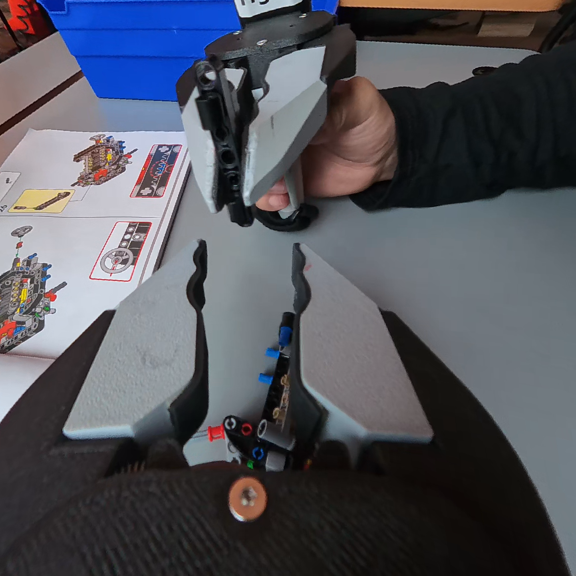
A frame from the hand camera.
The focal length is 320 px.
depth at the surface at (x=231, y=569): 44 millimeters
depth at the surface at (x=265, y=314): 212 millimeters
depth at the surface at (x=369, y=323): 93 millimeters
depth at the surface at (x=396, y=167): 248 millimeters
